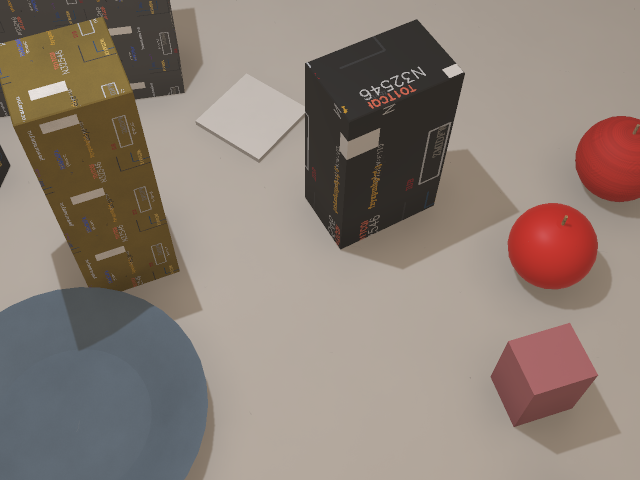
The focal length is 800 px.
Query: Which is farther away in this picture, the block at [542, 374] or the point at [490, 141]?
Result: the point at [490, 141]
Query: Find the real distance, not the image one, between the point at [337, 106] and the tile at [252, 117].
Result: 8.5 inches
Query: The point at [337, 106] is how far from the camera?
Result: 21.5 inches
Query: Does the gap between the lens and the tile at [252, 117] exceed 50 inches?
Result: nope
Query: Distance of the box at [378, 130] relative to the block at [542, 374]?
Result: 8.0 inches
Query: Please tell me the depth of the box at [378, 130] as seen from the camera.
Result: 22.2 inches
